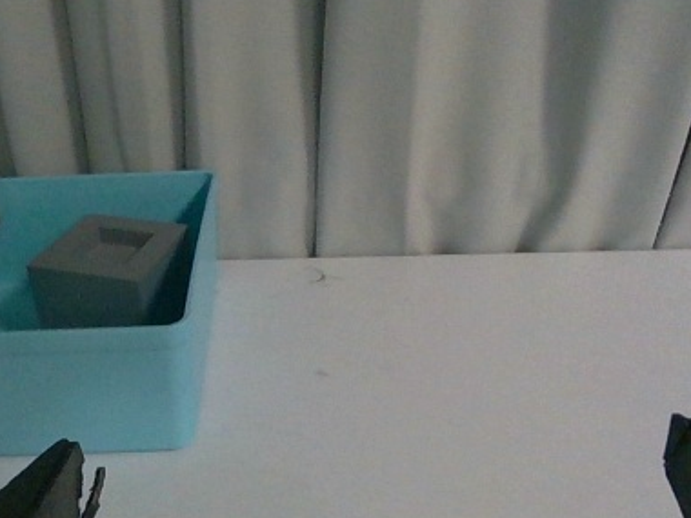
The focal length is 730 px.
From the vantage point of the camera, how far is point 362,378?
0.539 m

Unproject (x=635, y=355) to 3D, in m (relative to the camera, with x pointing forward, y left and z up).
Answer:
(0.574, -0.223, -0.075)

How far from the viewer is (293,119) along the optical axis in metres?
0.620

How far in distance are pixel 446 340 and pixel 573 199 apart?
0.665ft

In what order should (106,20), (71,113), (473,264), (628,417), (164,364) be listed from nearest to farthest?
(164,364) → (628,417) → (106,20) → (71,113) → (473,264)

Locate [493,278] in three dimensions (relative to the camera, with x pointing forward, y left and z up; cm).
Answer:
(67.1, -13.3, -1.9)

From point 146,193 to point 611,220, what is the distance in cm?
43.3

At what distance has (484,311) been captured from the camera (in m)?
0.622

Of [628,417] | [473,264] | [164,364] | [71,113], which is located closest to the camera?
[164,364]

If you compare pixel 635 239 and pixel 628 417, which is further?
pixel 635 239

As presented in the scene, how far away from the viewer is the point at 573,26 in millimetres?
611

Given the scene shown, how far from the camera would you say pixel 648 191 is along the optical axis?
2.239 feet

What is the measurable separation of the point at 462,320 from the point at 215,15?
31.4 cm

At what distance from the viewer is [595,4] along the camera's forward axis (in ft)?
1.955

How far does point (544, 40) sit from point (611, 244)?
0.217 m

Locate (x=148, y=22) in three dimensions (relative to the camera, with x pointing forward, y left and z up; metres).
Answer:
(0.555, 0.153, 0.183)

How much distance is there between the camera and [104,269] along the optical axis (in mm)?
493

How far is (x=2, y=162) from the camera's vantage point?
2.050 ft

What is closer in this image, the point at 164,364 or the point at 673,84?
the point at 164,364

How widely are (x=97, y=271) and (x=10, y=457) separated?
0.443 feet

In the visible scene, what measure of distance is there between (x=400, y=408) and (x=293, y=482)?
103 millimetres

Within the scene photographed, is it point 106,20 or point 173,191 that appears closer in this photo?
point 106,20

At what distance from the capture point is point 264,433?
1.587ft
